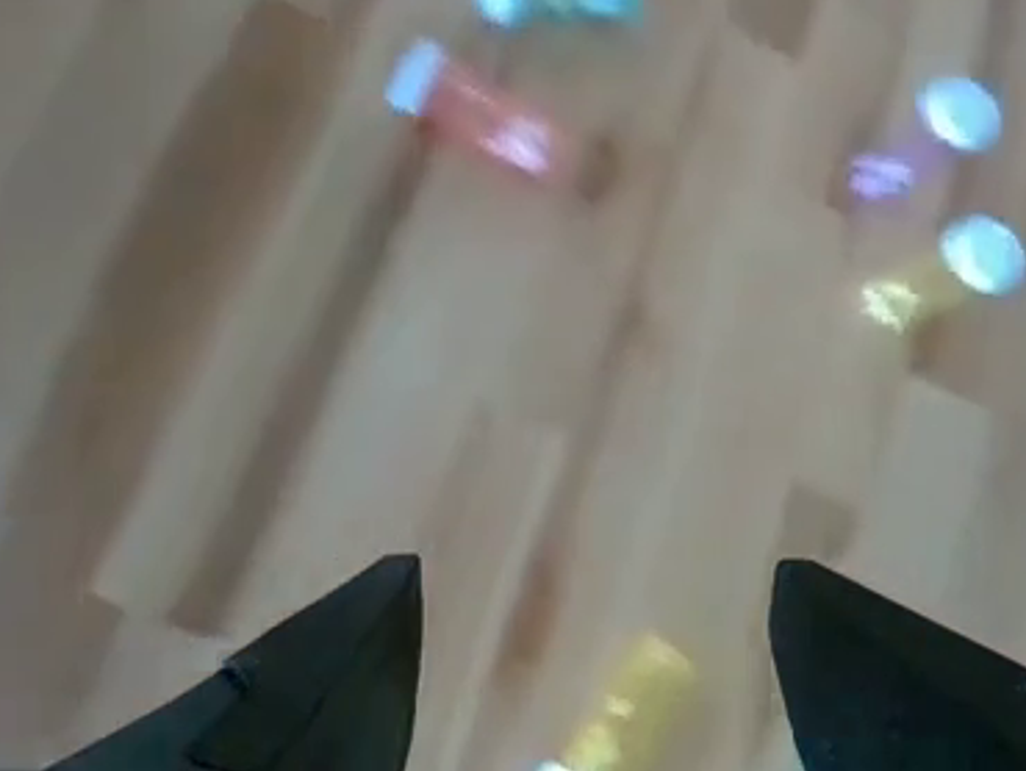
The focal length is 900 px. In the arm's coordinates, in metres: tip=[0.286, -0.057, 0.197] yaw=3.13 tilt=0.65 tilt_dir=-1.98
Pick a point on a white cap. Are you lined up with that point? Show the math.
White cap: pixel (980, 245)
Where the gripper would land if lowered vertically: (387, 645)
Error right in the image ≈ 0.211 m
Error up in the image ≈ 0.147 m
Image right, in the arm's axes = (cos(yaw), sin(yaw)) = (cos(3.13), sin(3.13)) = (-1.000, 0.012)
Image up, in the arm's axes = (-sin(yaw), cos(yaw)) = (-0.012, -1.000)
Move = error right × image right + error up × image up = 0.211 × (-1.000, 0.012) + 0.147 × (-0.012, -1.000) = (-0.213, -0.144) m
New position = tip + move = (0.286, -0.057) + (-0.213, -0.144) = (0.073, -0.201) m
Length of the move = √((-0.213)² + (-0.144)²) = 0.257 m
Lined up (within 0.02 m)? 0.257 ≥ 0.02, so no
